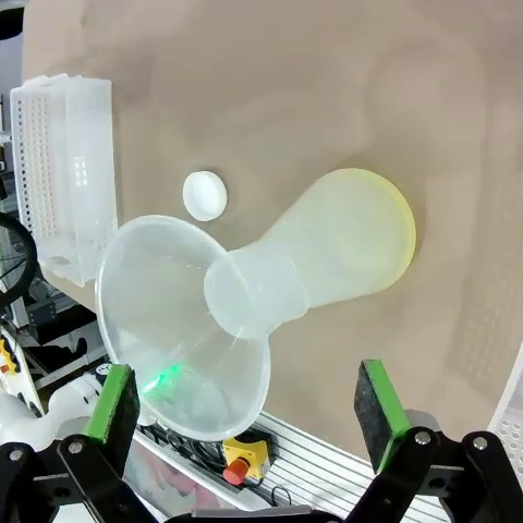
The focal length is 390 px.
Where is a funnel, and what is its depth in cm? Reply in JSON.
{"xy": [202, 376], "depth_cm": 18.6}
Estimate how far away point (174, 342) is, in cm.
20.0
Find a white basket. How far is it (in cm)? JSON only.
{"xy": [51, 133], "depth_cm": 59.4}
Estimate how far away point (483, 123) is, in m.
0.23
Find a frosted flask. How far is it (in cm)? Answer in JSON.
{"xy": [291, 269], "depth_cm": 19.8}
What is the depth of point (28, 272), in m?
0.57
